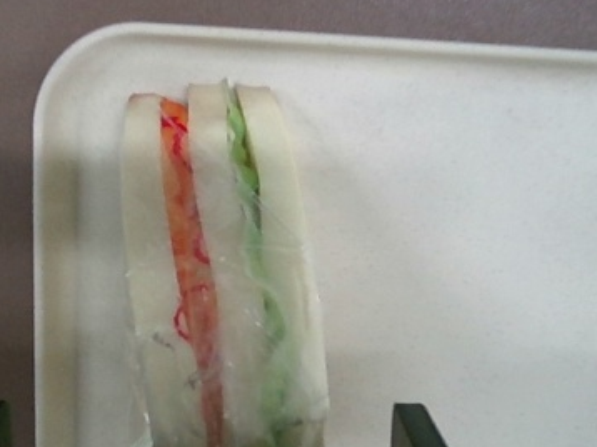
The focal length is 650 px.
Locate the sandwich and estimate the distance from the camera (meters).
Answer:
(219, 366), 0.159 meters

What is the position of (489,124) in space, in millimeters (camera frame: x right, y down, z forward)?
(61, -32, 210)

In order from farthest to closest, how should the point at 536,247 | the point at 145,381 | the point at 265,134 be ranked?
the point at 536,247 → the point at 265,134 → the point at 145,381

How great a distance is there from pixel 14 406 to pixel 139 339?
0.103m

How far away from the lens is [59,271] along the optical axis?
220mm

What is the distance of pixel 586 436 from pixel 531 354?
0.036 meters

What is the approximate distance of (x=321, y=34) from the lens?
0.205 metres

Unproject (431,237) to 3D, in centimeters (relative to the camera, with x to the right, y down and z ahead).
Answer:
(4.3, 0.5, 21.7)

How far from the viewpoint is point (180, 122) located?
19.4 cm

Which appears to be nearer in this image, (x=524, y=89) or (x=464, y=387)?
(x=524, y=89)

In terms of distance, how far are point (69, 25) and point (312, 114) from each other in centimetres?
8.5

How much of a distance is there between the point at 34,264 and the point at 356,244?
4.45 inches

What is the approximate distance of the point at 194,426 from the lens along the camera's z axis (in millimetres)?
154

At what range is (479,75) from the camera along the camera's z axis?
0.207 m

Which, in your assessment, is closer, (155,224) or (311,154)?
(155,224)

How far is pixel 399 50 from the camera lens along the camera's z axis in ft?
0.673

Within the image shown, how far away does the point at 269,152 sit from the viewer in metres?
0.194

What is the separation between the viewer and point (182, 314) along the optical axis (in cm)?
16.6
